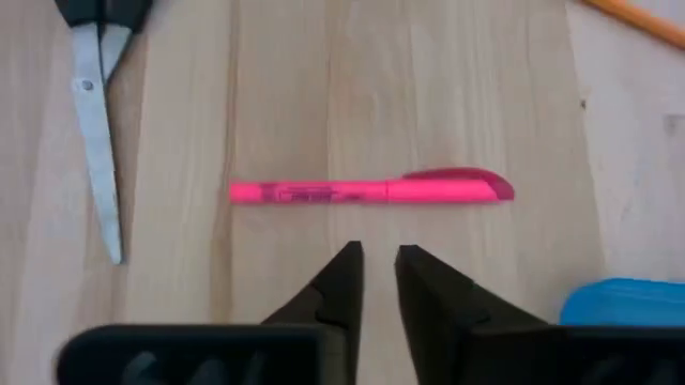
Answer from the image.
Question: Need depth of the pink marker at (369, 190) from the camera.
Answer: Close to 6.9 inches.

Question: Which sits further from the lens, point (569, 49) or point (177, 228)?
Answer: Point (569, 49) is deeper.

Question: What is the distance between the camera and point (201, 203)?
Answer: 6.7 inches from the camera.

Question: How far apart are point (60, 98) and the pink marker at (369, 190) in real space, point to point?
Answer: Around 6.4 inches.

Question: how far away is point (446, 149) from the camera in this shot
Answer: Point (446, 149) sits about 7.1 inches away.

